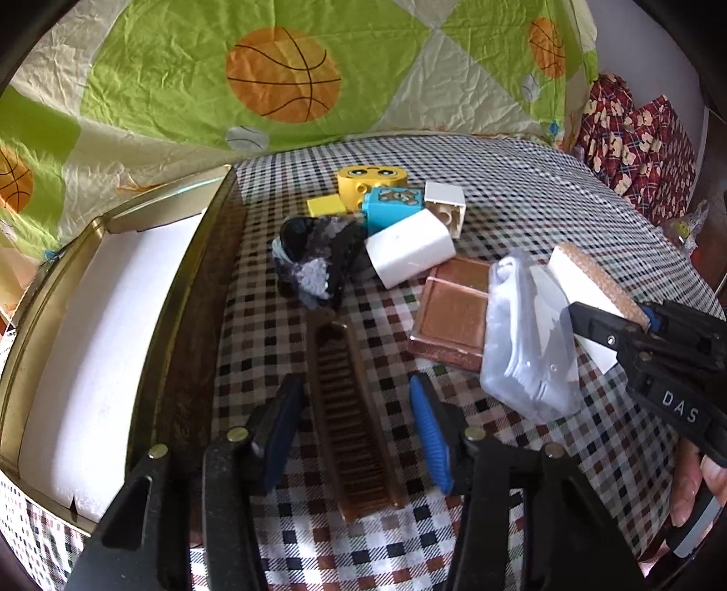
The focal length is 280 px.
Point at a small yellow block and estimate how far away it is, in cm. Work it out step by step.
Location: (325, 206)
Opposite edges: (307, 209), (343, 203)
Size in pixels = √((343 - 307)² + (209 - 203)²) = 36 px
Physical size ≈ 2.5 cm
Distance = focal length · physical size / size in pixels = 280 · 2.5 / 36 = 19.4 cm
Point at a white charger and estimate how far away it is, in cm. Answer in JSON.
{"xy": [409, 247], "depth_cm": 14.9}
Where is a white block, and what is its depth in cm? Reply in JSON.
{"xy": [448, 207], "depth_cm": 18.8}
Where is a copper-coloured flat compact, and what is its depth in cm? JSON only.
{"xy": [449, 313], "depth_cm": 13.4}
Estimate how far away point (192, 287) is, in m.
0.122
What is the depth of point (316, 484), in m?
0.097
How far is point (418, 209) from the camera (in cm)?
17.8
